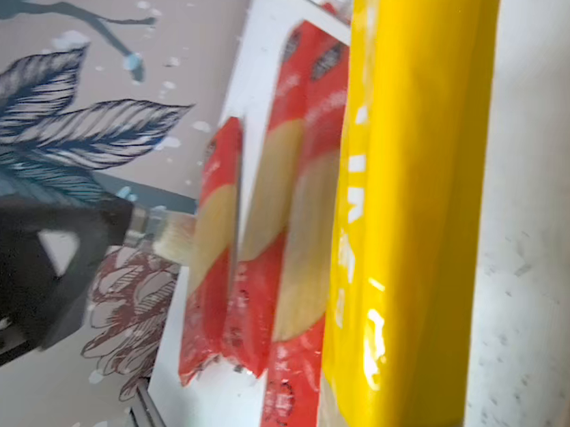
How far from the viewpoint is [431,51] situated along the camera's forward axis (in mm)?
67

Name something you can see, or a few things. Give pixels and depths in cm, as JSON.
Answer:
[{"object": "yellow PASTATIME pack", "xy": [420, 125], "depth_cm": 6.7}]

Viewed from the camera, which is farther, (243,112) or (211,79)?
(211,79)

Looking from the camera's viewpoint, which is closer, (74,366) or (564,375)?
(564,375)

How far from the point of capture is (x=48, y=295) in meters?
0.22

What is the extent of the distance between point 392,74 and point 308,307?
0.703ft

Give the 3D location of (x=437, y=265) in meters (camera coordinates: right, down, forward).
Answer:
(0.025, 0.008, 0.072)

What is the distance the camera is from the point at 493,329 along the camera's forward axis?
0.579ft

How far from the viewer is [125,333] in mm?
760

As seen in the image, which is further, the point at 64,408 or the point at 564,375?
the point at 64,408

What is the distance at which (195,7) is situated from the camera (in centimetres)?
80.3

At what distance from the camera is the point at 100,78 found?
75.5 cm

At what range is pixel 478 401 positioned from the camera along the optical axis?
0.574 ft

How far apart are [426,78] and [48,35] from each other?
2.563ft

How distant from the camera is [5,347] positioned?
22.6 centimetres

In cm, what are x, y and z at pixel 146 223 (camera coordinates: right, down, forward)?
(-15.8, 1.1, 59.8)

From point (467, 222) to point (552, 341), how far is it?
10.9 centimetres
